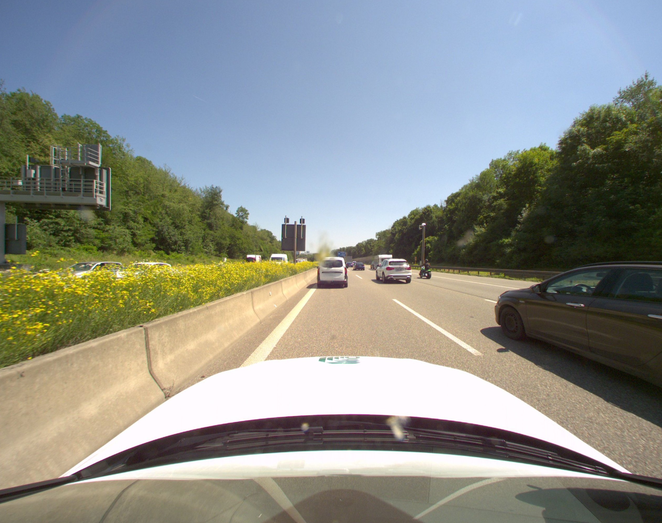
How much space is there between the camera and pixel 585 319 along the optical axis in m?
3.32

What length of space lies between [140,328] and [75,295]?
667mm

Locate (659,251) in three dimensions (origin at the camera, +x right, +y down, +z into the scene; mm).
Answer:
(22285, -697, 16698)

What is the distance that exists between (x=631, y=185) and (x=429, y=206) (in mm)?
56178

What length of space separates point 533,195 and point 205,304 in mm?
45565

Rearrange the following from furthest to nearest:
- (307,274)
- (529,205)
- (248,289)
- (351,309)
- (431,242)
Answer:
(431,242), (529,205), (307,274), (351,309), (248,289)

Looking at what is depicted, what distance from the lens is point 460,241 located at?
1731 inches

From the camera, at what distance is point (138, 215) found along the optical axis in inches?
1819

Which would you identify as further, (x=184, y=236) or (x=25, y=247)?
(x=184, y=236)

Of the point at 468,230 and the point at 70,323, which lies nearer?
the point at 70,323

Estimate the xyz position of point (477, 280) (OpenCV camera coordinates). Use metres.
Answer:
(10.88, 1.38, 18.53)

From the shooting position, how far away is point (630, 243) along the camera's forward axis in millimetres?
18770

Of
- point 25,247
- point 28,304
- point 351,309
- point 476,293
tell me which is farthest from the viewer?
point 25,247

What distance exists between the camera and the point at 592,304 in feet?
10.7

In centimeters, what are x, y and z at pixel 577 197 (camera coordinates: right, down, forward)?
(2194, -562, 2201)

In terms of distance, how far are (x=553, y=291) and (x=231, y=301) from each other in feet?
18.4

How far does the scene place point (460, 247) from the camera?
43.7 m

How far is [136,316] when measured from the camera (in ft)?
9.39

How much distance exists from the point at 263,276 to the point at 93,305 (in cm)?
518

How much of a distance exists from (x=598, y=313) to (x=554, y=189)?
26606mm

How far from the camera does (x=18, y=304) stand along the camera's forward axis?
2.00m

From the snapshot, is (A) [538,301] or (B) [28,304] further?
(A) [538,301]

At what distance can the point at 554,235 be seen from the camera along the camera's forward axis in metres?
24.1
